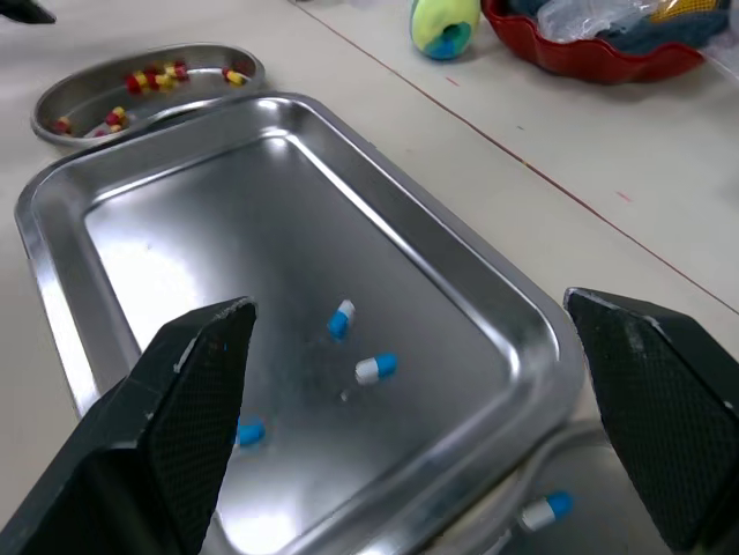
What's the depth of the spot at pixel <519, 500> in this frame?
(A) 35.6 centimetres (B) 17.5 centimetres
B
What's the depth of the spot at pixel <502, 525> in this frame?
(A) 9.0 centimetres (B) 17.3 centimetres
B
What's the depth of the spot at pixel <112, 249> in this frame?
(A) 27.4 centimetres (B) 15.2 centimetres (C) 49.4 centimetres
A
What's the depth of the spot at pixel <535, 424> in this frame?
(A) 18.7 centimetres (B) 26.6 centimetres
A
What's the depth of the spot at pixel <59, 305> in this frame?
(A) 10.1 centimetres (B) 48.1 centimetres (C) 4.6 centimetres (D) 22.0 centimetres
D
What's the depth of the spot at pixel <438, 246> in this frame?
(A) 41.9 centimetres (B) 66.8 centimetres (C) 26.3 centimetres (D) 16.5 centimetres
C
